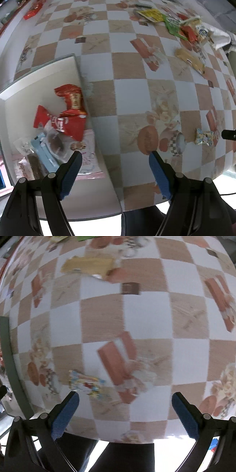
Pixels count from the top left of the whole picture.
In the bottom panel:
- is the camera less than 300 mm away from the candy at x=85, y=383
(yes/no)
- yes
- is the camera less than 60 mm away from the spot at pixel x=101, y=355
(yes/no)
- no
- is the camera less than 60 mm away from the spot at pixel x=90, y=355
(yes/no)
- no
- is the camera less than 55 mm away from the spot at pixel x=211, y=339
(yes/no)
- no
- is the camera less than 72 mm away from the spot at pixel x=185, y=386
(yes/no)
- no
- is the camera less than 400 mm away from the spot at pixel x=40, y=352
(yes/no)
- yes
